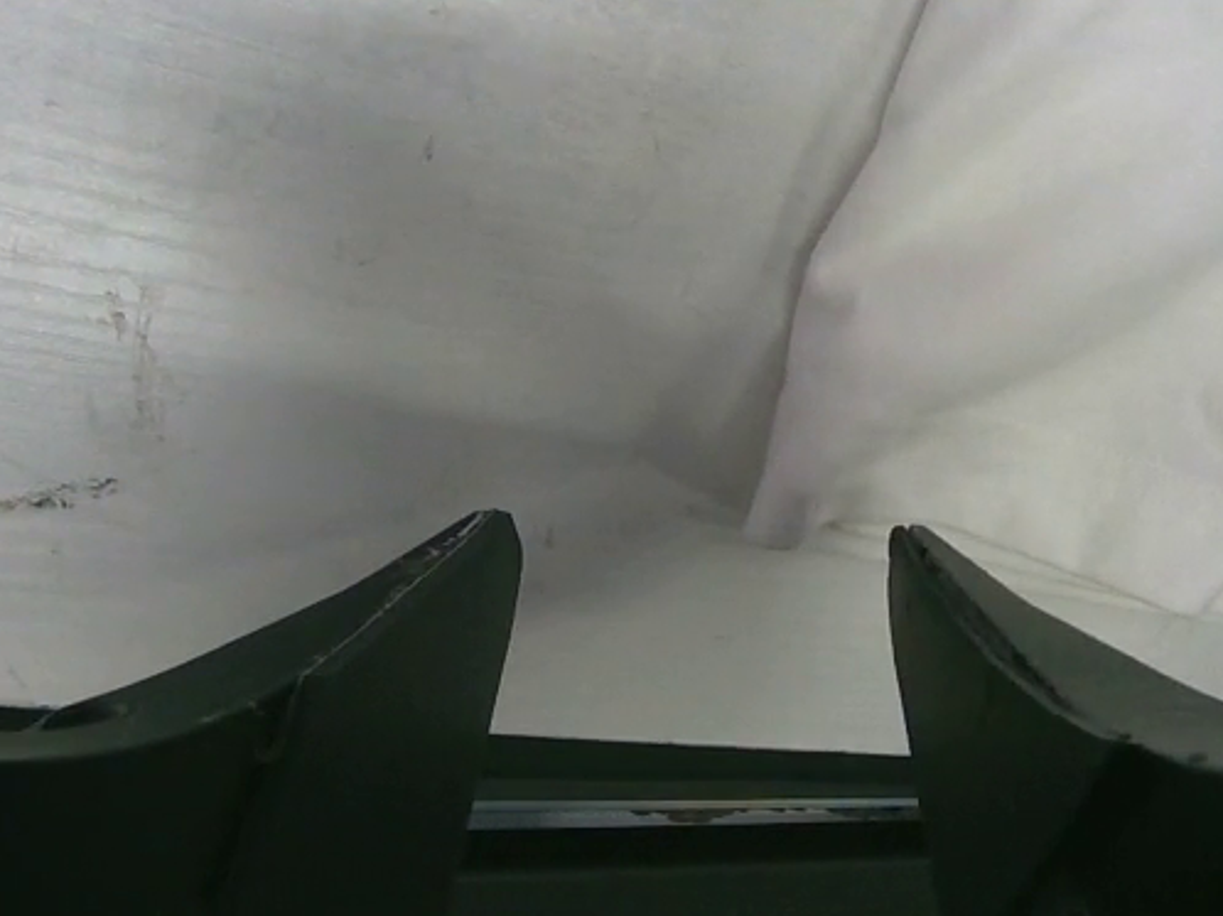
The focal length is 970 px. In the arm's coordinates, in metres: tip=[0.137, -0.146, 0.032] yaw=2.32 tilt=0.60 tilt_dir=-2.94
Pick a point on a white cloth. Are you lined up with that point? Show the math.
White cloth: pixel (1160, 310)
Where the gripper would land if it went straight down: (664, 487)
Offset right in the image ≈ 0.097 m
Offset up in the image ≈ 0.025 m
Image right, in the arm's axes = (cos(yaw), sin(yaw)) = (cos(2.32), sin(2.32)) = (-0.681, 0.732)
Image up, in the arm's axes = (-sin(yaw), cos(yaw)) = (-0.732, -0.681)
Move = offset right · image right + offset up · image up = 0.097 · (-0.681, 0.732) + 0.025 · (-0.732, -0.681) = (-0.084, 0.054) m
Goal = tip + move = (0.137, -0.146) + (-0.084, 0.054) = (0.053, -0.092) m
Distance to move = √((-0.084)² + 0.054²) = 0.100 m
Lined up (within 0.02 m)? 0.100 ≥ 0.02, so no
